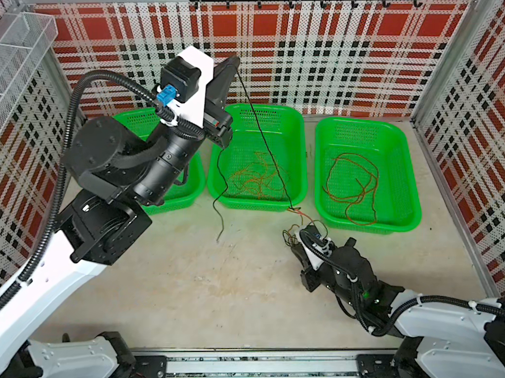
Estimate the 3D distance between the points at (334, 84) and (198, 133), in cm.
88.7
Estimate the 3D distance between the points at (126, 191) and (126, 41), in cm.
78.3
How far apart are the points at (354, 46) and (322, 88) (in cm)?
18.2
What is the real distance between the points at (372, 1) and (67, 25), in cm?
83.7
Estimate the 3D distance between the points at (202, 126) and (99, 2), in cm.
73.4
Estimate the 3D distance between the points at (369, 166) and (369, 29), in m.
0.41
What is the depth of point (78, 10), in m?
0.96
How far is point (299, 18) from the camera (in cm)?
99.5
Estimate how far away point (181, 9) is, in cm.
96.8
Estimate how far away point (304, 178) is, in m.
0.96
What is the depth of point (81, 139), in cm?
34.9
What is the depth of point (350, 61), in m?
1.12
